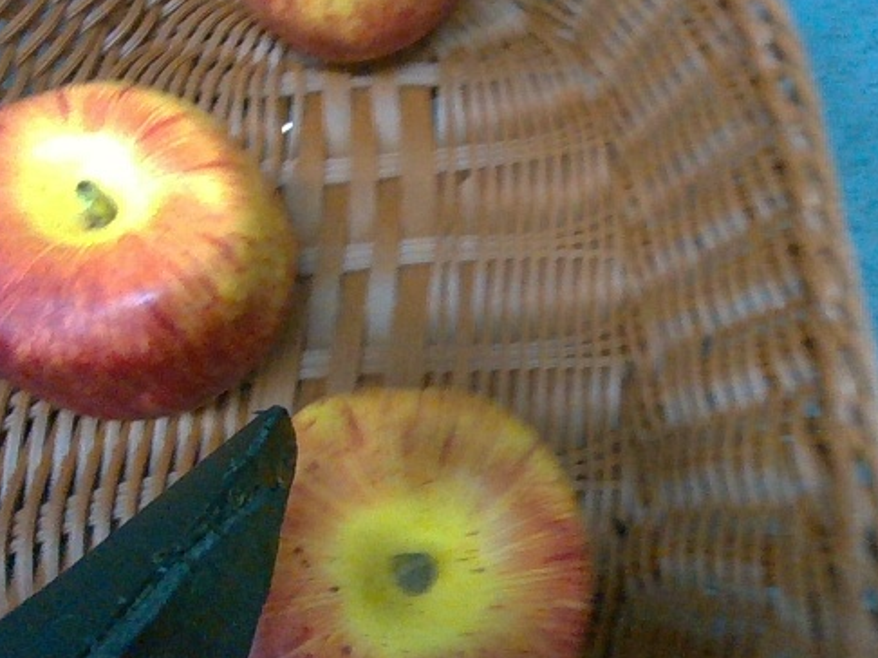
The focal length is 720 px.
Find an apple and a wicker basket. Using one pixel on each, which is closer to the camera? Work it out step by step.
Apple: at (120, 243), depth ≈ 13.3 cm
Wicker basket: at (566, 212), depth ≈ 22.3 cm
Depths: 13.3 < 22.3
Answer: apple
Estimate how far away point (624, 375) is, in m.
0.20
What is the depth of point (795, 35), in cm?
19.6
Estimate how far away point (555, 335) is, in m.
0.21
